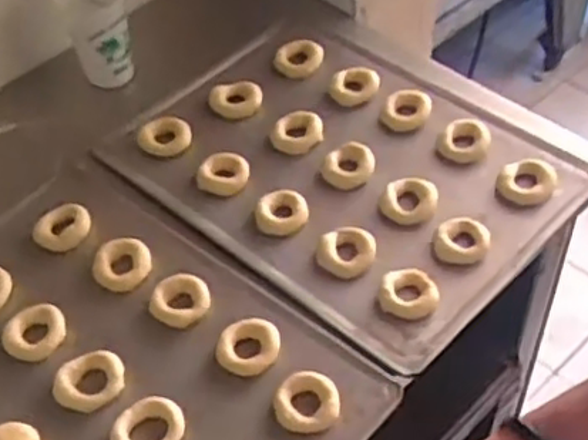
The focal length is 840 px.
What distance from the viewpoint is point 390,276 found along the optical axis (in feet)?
2.551

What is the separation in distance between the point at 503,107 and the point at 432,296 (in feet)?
0.960

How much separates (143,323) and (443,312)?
0.277m

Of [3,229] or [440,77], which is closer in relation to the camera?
[3,229]

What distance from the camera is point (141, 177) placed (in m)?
0.902

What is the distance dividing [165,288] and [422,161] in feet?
1.000

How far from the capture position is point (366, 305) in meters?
0.781

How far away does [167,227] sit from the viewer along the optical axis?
2.786 feet

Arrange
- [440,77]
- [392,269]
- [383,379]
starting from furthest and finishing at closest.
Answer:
[440,77]
[392,269]
[383,379]

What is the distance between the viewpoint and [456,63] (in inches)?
111.53

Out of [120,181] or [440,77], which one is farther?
[440,77]

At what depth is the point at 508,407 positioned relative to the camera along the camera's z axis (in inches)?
46.05

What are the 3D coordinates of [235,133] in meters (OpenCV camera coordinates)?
(-0.064, -0.094, 0.934)

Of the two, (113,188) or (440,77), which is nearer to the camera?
(113,188)

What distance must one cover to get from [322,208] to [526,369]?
1.615 ft

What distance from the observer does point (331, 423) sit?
2.250ft

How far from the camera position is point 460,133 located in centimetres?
91.4

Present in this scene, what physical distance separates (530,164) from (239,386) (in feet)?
1.253

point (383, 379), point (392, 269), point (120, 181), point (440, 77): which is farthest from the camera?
point (440, 77)

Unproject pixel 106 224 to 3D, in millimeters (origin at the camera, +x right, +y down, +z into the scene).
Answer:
(-187, 5, 847)

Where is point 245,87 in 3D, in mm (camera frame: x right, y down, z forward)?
(-55, -149, 972)

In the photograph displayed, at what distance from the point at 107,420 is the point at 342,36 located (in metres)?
0.545

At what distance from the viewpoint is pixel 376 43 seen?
1.015 m
